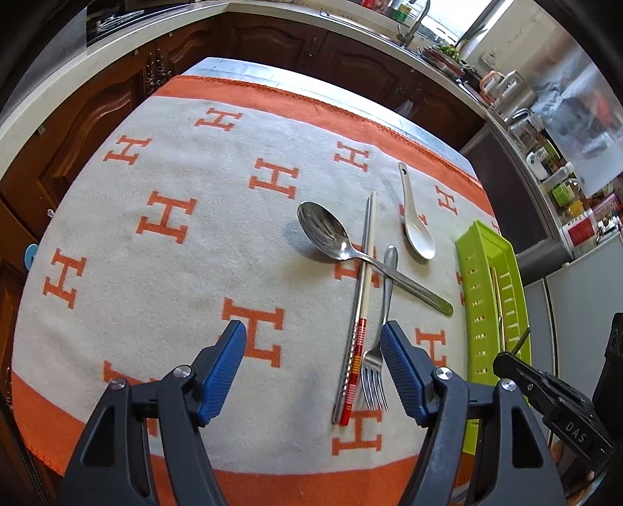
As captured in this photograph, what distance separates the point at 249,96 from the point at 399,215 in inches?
10.47

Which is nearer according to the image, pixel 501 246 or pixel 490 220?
pixel 501 246

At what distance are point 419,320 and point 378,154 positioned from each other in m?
0.23

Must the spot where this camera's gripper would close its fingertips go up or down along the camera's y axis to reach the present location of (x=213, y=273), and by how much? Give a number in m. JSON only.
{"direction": "up", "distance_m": 0.028}

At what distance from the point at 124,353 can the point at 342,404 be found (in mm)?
165

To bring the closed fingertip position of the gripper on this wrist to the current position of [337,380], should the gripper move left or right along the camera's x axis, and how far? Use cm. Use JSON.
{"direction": "right", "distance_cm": 2.1}

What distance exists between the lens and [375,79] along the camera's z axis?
0.66 m

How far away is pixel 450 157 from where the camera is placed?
428mm

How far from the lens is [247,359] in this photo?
154 millimetres

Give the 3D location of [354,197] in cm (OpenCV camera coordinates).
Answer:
(4.8, -7.3, 25.2)

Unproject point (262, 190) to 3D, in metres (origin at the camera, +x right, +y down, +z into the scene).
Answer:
(-0.045, -0.069, 0.215)

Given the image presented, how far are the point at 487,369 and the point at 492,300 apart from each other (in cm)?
7.7

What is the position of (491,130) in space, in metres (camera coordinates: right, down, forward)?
(0.742, -0.545, 0.650)

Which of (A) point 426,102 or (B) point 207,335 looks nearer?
(B) point 207,335

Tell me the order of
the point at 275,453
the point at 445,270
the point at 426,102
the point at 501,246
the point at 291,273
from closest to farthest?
the point at 275,453 < the point at 291,273 < the point at 445,270 < the point at 501,246 < the point at 426,102

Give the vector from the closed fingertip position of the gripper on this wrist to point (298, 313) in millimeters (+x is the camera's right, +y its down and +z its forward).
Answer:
(-8, 3, 50)

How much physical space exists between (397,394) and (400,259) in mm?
136

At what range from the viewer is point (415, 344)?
0.671 ft

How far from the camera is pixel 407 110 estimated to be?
2.433 feet

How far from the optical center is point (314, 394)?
0.16 m

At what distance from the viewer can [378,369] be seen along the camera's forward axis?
18.2cm

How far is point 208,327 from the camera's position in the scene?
153mm

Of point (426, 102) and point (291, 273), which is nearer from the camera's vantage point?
point (291, 273)

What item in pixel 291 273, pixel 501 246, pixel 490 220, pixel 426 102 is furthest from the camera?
pixel 426 102

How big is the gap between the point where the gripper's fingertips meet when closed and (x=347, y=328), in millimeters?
68

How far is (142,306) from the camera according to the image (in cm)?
14.1

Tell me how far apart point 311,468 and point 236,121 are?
35.6 cm
